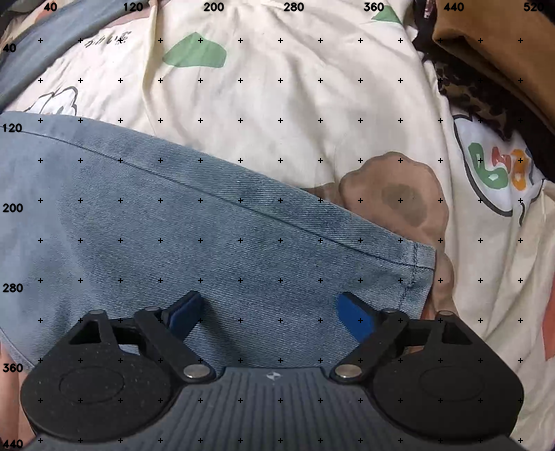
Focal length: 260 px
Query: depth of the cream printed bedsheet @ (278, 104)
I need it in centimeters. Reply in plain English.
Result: The cream printed bedsheet @ (278, 104) appears at a camera distance of 17.5 cm.
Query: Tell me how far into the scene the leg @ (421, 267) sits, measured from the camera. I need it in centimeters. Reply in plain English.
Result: The z-distance from the camera to the leg @ (421, 267) is 12.7 cm.
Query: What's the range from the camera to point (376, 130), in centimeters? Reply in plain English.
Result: Point (376, 130) is at a depth of 16.5 cm.
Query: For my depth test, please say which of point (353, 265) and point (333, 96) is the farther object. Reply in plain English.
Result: In this photo, of point (353, 265) and point (333, 96), the more distant one is point (333, 96).
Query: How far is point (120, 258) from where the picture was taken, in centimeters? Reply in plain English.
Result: Along the camera's viewing axis, point (120, 258) is 13.4 cm out.
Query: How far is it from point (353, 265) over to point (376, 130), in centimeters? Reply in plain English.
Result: The distance separating point (353, 265) and point (376, 130) is roughly 10.4 cm.
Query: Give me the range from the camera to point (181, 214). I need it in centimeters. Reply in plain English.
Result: From the viewpoint of this photo, point (181, 214) is 13.5 cm away.
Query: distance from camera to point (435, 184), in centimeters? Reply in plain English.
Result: From the lens, point (435, 184) is about 14.9 cm away.
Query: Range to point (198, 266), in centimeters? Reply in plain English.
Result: The distance from the camera to point (198, 266) is 13.3 cm.
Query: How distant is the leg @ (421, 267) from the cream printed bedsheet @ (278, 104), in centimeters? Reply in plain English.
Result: The distance separating the cream printed bedsheet @ (278, 104) and the leg @ (421, 267) is roughly 14.9 cm.
